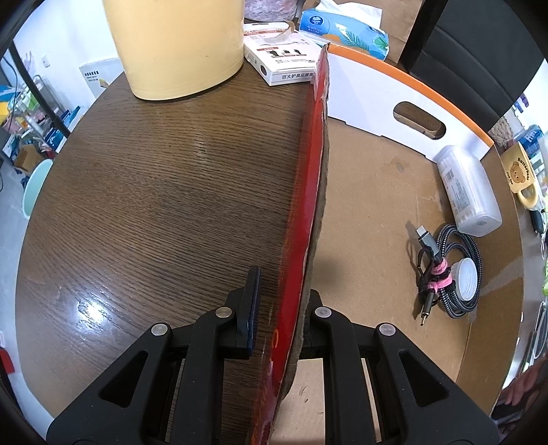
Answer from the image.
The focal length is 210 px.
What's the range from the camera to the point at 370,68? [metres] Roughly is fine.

0.12 m

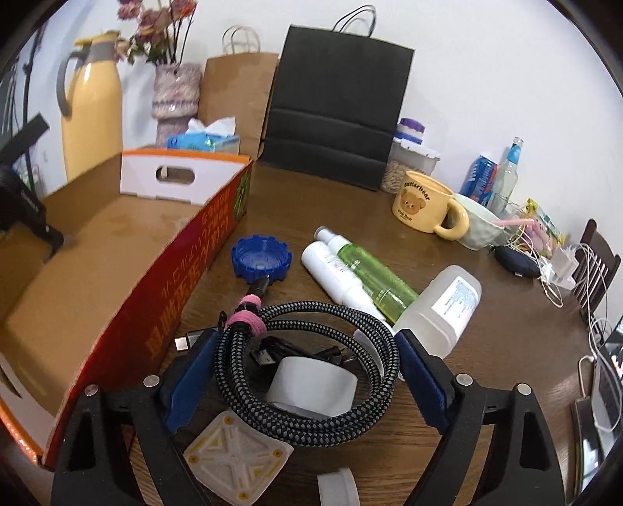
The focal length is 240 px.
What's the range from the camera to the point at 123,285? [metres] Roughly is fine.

0.17 m

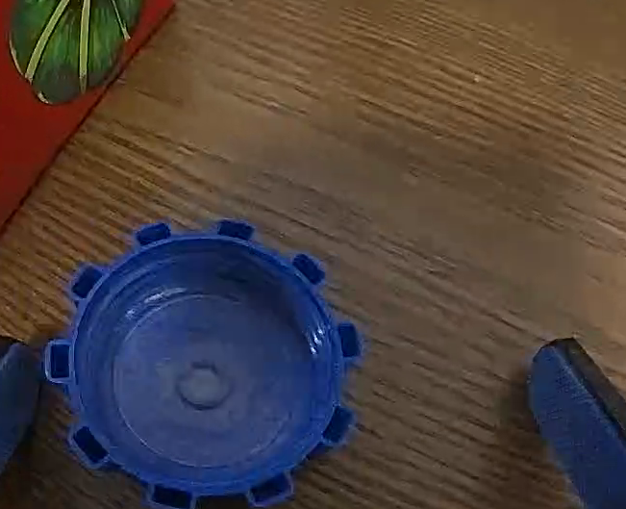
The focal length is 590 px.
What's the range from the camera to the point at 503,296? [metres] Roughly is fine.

0.13 m

